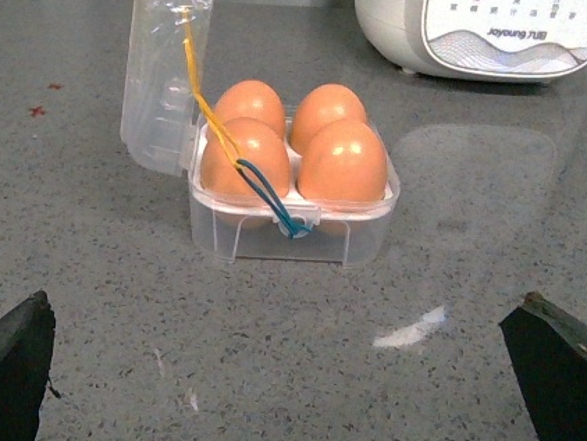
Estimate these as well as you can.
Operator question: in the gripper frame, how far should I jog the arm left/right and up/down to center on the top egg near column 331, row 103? Move the gripper 4.4 cm to the right and 3.3 cm down.
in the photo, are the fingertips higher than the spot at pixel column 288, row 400 Yes.
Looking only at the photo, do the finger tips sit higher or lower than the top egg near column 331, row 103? The finger tips are lower in the photo.
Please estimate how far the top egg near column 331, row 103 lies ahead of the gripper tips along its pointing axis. Approx. 19.7 cm.
